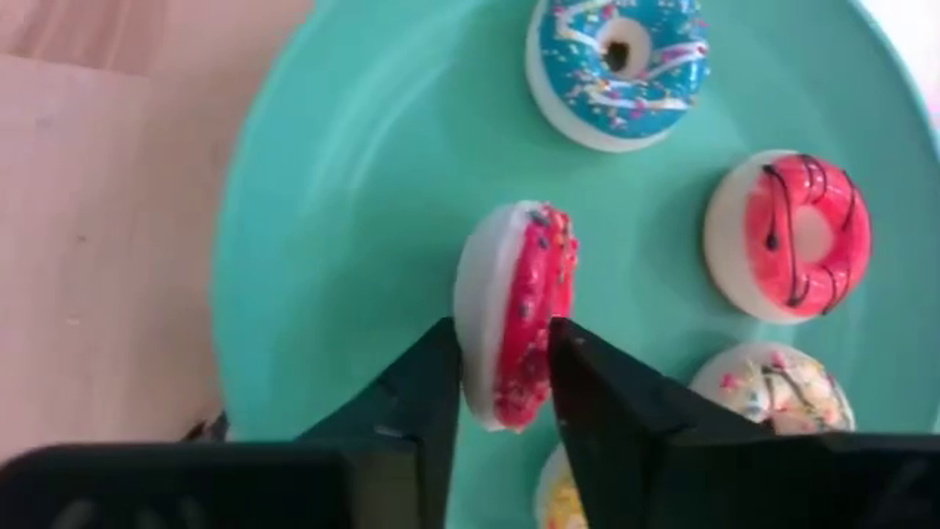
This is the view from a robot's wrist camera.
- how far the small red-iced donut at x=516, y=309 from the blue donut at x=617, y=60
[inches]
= 2.8
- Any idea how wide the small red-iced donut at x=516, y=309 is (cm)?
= 2.0
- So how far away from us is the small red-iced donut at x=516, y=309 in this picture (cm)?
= 9.3
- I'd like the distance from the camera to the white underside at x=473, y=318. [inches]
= 3.7
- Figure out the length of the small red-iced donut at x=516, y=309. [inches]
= 1.9
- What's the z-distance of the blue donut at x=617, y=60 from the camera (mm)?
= 119
